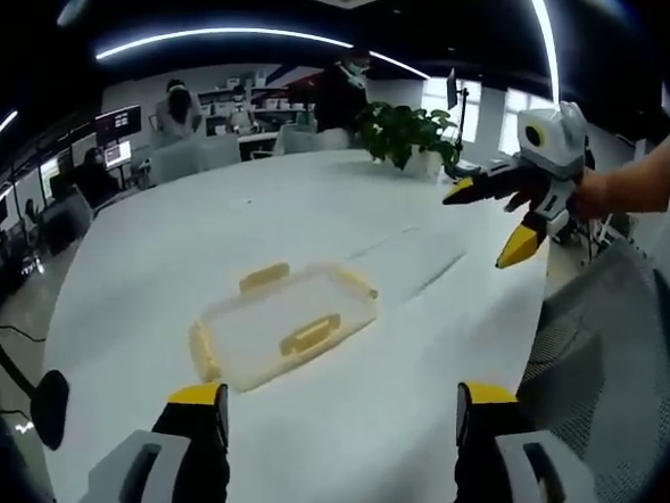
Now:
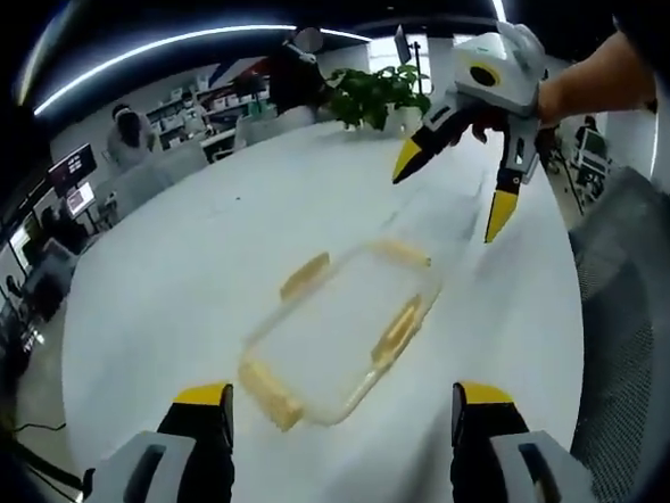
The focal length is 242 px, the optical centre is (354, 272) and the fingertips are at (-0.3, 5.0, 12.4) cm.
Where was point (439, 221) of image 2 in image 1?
[411, 263]
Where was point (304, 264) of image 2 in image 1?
[264, 268]
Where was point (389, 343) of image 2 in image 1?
[299, 343]
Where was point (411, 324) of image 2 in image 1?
[326, 337]
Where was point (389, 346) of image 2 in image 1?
[299, 346]
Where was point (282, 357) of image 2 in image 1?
[224, 332]
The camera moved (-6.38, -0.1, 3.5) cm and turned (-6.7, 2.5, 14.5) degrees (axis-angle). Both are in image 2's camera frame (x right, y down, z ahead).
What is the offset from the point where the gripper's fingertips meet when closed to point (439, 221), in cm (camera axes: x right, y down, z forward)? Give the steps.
Match in image 1: (411, 263)
Lens distortion: too large to triangulate
Depth ≈ 30.5 cm
Right of the camera ≈ 11.5 cm
Down from the camera ≈ -6.9 cm
Offset = (right, down, depth) - fingertips = (11.5, -6.9, 30.5) - (-0.3, 5.0, 12.4) = (11.8, -11.9, 18.1) cm
Is that point where the fingertips would close? no
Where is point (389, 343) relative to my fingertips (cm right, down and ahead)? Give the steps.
Match in image 1: (299, 343)
Lens distortion: small
With the camera's turn undone = (299, 343) rotated by (6.7, -2.5, -14.5) degrees = (305, 326)
Shift in x = 305 - 389 = -84 px
Pixels from centre = 305 - 354 = -49 px
Depth = (focal length · move right - pixels from centre · move ahead) / shift = (242 · (-6.38) - (-49) · 3.5) / (-84) = (-1543.96 - (-171.5)) / (-84) = -1372.46 / (-84) = 16.3 cm
Right of the camera ≈ 2.5 cm
Down from the camera ≈ 4.9 cm
Offset = (right, down, depth) - fingertips = (2.5, 4.9, 16.3) - (-0.3, 5.0, 12.4) = (2.8, -0.1, 3.9) cm
Is that point where the fingertips would close? no
